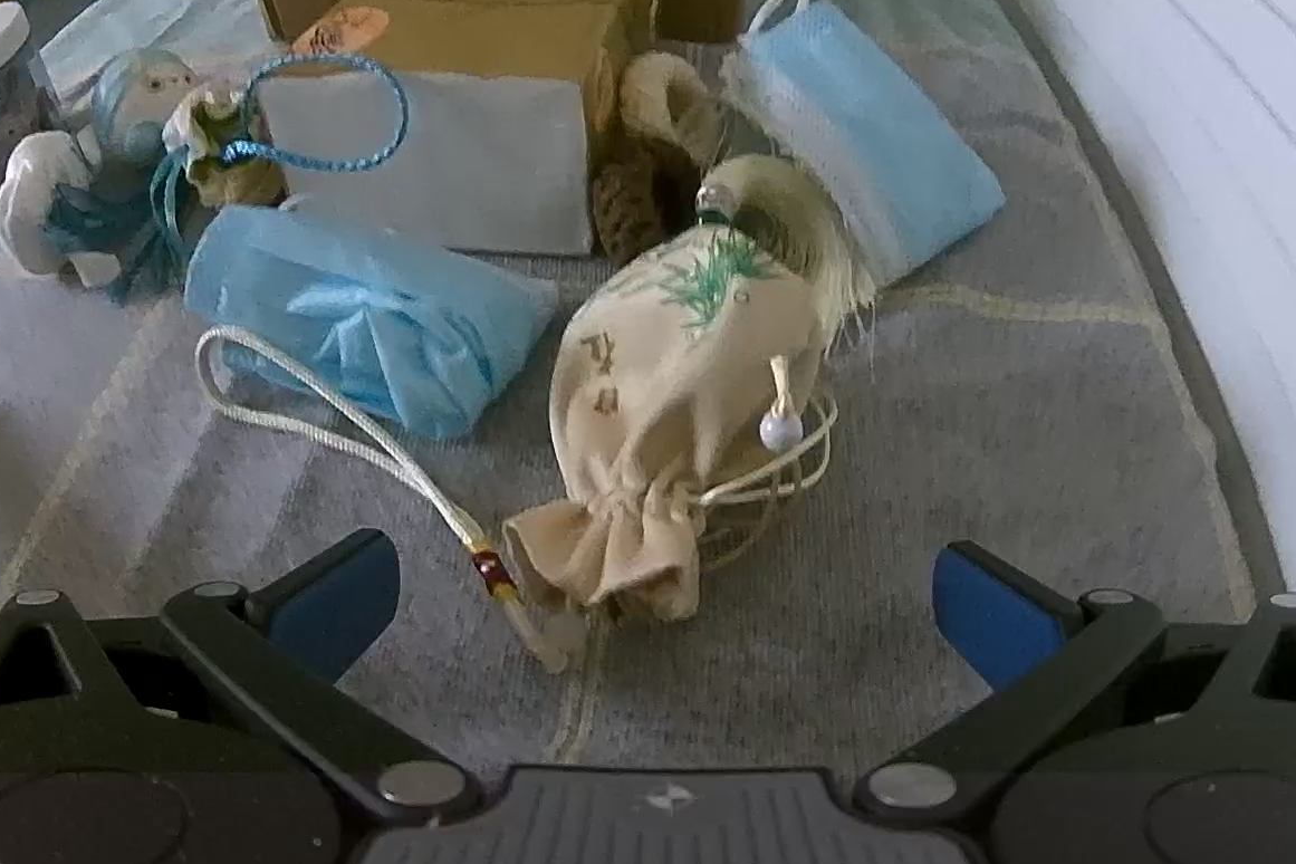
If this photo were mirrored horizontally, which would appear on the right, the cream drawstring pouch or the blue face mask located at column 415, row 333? the blue face mask
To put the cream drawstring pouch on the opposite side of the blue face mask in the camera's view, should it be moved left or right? left
